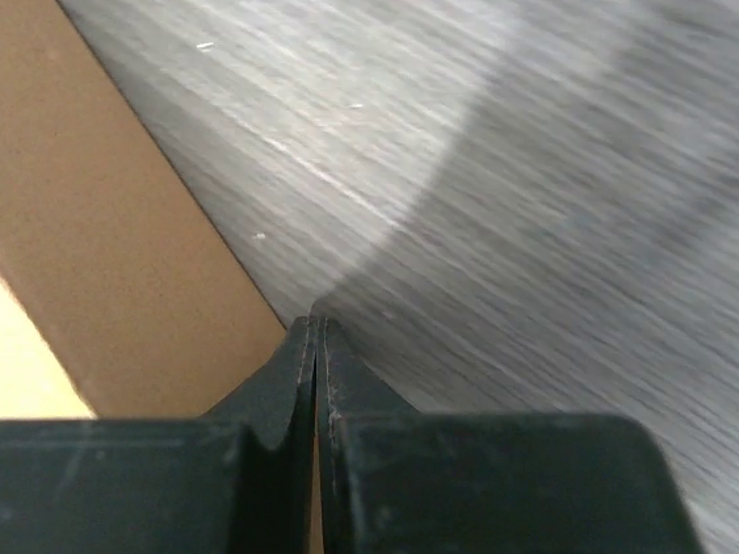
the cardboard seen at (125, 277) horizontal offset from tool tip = 0.045 meters to the left
